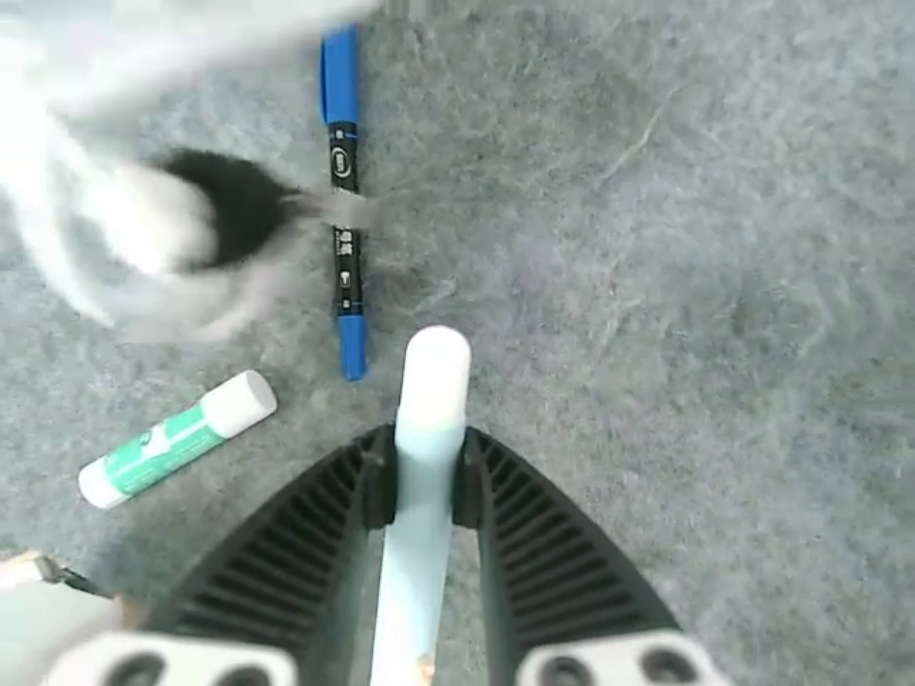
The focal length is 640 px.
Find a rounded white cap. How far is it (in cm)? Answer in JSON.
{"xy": [243, 400], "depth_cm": 25.4}
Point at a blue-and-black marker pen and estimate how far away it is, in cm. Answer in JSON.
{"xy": [338, 49], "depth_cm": 25.8}
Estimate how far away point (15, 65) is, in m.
0.277
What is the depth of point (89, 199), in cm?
27.6
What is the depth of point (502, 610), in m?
0.088
